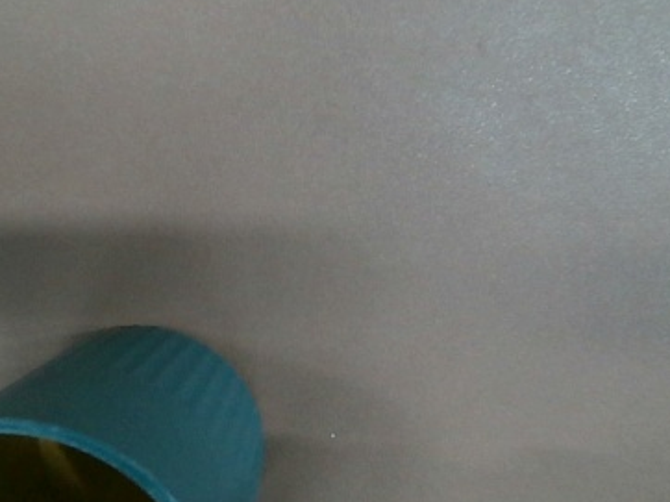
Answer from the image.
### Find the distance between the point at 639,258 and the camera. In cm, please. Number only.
21.4

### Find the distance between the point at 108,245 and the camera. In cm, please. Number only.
21.3

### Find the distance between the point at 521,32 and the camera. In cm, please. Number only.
20.8

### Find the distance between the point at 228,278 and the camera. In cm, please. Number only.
21.5

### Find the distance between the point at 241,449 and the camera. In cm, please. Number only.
18.3

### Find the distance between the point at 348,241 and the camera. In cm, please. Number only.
21.4

